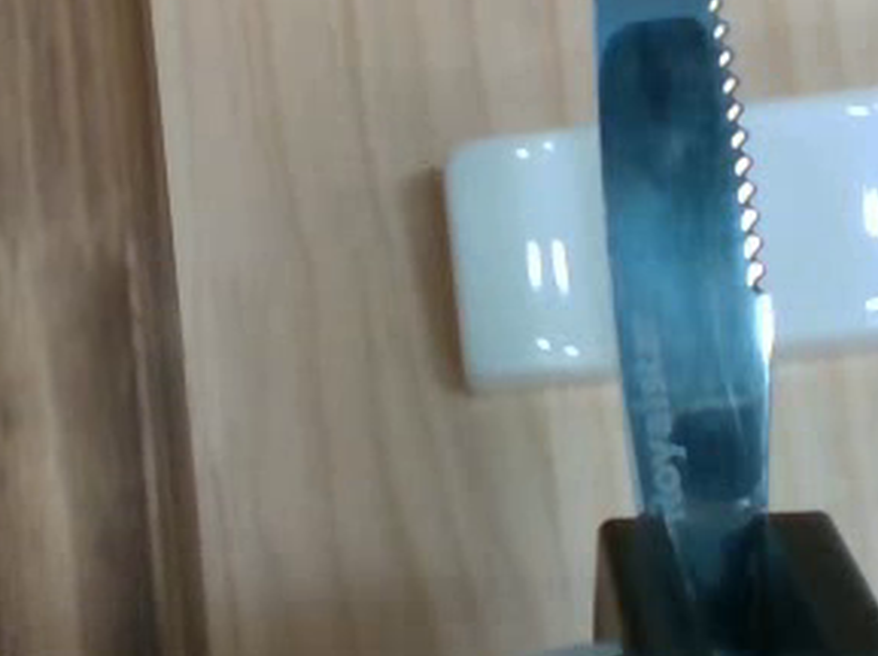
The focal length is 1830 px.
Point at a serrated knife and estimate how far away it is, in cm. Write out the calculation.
Position in the image: (669, 229)
Opposite edges: (610, 233), (758, 219)
Span in pixels = √((758 - 610)² + (233 - 219)²) = 149 px
True span ≈ 1.6 cm
Distance from the camera = focal length · true span / span in pixels = 1830 · 1.6 / 149 = 19.7 cm
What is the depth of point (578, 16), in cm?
35.0
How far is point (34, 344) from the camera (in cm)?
24.2
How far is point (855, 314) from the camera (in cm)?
31.6
